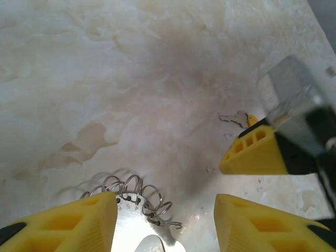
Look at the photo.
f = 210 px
### Compute the depth of the small key seen at (238,118) in camera coordinates. (in cm) Tell me briefly.
Close to 26.9 cm.

### You're trying to reach the small key seen at (238,118). Move left or right? Tell me briefly.
Right for the small key seen at (238,118).

